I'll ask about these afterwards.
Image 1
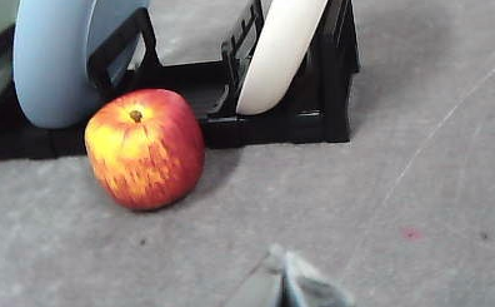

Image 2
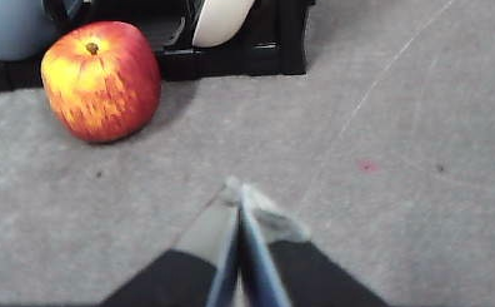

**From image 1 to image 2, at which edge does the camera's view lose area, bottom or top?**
top

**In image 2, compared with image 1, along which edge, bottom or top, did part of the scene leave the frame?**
top

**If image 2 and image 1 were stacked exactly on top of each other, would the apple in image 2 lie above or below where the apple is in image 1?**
above

